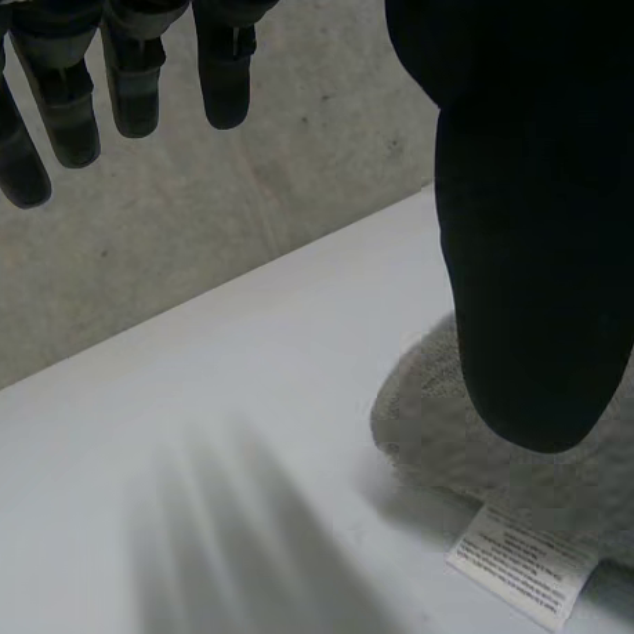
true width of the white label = 42 millimetres
